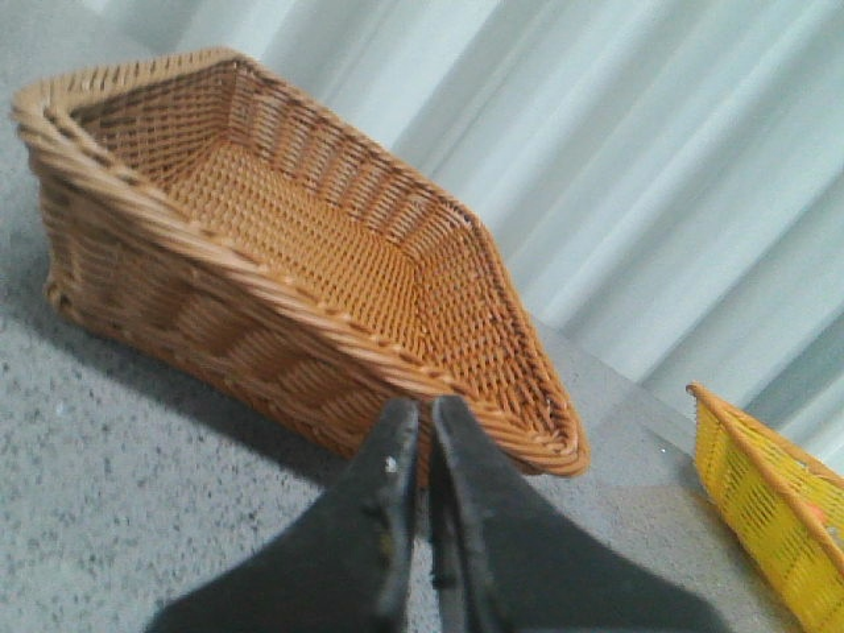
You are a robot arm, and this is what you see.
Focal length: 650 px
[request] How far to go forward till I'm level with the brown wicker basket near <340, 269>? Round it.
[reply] That'd be 29cm.
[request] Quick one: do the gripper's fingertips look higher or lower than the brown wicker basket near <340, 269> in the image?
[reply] The gripper's fingertips are lower in the image.
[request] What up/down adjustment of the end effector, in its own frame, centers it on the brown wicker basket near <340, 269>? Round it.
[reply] The gripper should go 6cm down.
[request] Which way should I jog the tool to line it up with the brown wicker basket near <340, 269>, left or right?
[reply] I'm going with left.
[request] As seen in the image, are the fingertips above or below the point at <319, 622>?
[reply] The fingertips appear above the point at <319, 622> in the image.
